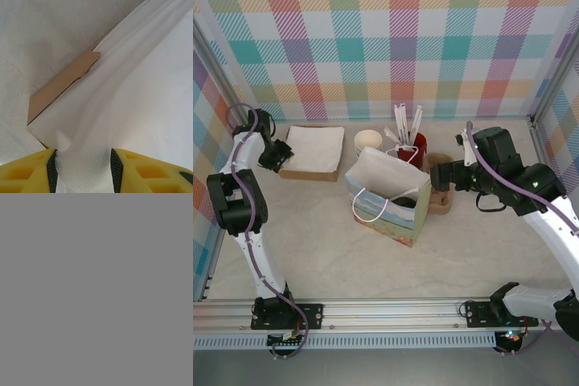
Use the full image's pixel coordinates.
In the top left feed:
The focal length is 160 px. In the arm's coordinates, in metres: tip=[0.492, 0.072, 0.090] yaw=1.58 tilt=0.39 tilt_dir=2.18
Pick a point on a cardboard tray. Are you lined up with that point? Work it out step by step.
Cardboard tray: at (59, 88)
Spot straight below the gripper: (84, 156)
Error right in the image ≈ -0.010 m
Error up in the image ≈ 0.038 m
Image right, in the arm's axes = (cos(yaw), sin(yaw)) = (cos(1.58), sin(1.58)) = (-0.009, 1.000)
Image up, in the arm's axes = (-sin(yaw), cos(yaw)) = (-1.000, -0.009)
Move = error right · image right + error up · image up = -0.010 · (-0.009, 1.000) + 0.038 · (-1.000, -0.009) = (-0.038, -0.010) m
New position = tip + move = (0.492, 0.072) + (-0.038, -0.010) = (0.454, 0.062) m
Distance to move = √((-0.038)² + (-0.010)²) = 0.039 m
Lined up (within 0.02 m)? 0.039 ≥ 0.02, so no
